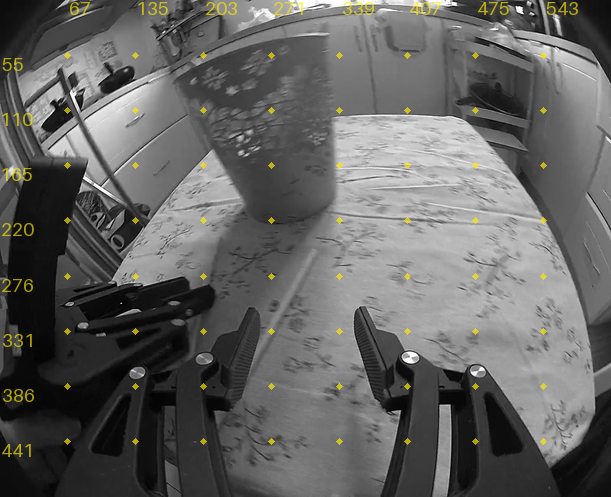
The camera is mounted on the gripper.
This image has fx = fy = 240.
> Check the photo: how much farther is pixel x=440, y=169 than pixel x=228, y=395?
16.5 centimeters.
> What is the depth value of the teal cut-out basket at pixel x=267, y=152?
16.0 centimeters.
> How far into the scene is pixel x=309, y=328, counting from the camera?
14.8 centimeters.
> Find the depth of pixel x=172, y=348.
9.2 centimeters.
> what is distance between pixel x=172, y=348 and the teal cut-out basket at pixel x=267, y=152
14.2 centimeters.
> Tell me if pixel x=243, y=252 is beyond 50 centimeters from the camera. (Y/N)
N.
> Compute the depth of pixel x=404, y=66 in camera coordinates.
73.5 centimeters.
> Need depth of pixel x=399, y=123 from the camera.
32.6 centimeters.
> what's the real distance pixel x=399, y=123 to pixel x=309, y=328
35.6 centimeters.
